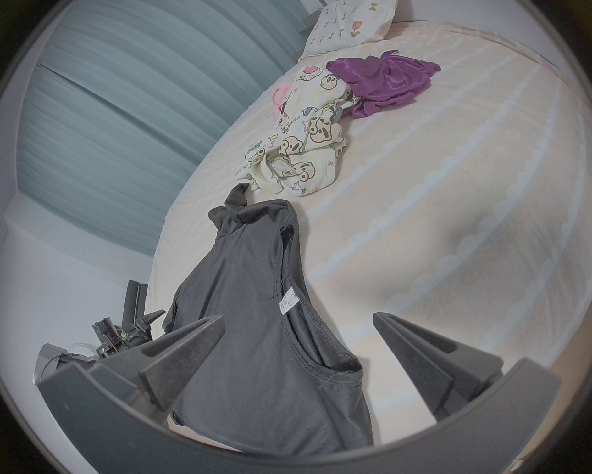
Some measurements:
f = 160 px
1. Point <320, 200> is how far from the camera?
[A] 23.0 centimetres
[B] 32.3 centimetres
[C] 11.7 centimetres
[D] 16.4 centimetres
A
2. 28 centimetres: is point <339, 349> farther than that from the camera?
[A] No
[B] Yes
A
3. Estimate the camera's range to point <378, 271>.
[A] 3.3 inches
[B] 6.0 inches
B
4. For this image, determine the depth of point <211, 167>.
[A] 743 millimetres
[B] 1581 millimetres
A
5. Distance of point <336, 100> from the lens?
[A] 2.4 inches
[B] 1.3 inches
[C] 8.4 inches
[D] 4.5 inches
C
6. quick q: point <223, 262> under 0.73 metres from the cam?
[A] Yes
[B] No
A
